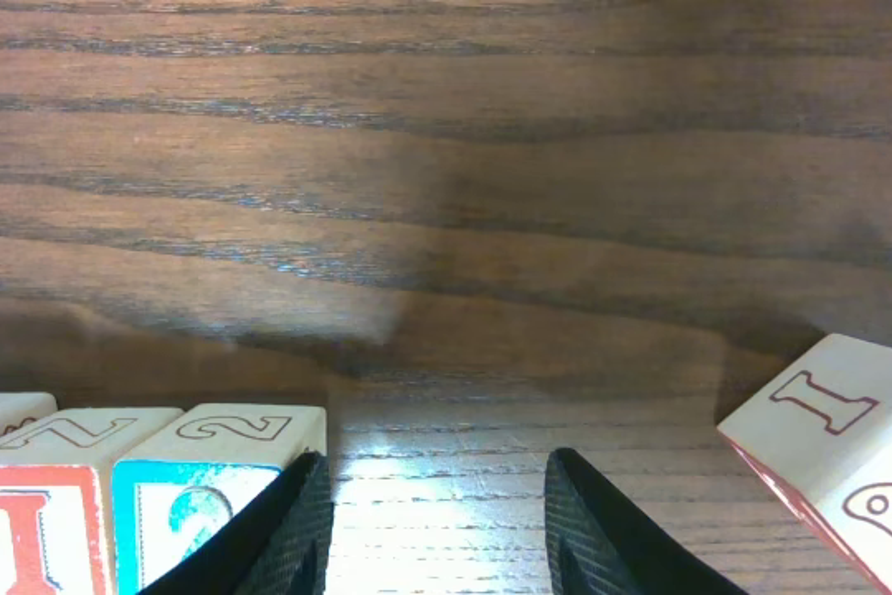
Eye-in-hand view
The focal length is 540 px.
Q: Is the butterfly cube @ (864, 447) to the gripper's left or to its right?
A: right
